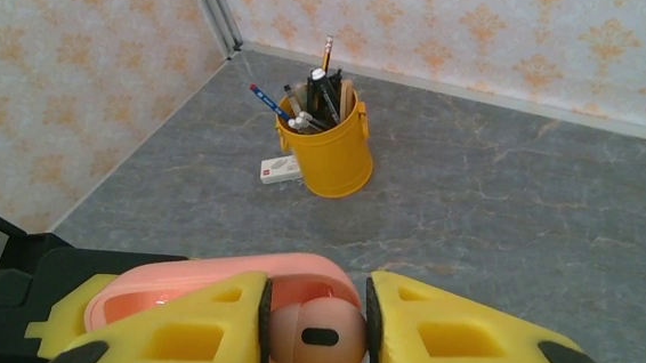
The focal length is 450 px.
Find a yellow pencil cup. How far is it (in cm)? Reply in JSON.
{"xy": [334, 158], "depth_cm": 50.8}
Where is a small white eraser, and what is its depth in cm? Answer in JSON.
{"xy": [279, 169], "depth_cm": 59.1}
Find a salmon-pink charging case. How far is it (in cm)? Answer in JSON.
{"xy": [305, 276], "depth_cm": 9.4}
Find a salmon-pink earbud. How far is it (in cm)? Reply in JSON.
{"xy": [320, 333], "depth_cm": 8.6}
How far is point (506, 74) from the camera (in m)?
0.606
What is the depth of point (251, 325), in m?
0.067
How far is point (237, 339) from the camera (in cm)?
6.4
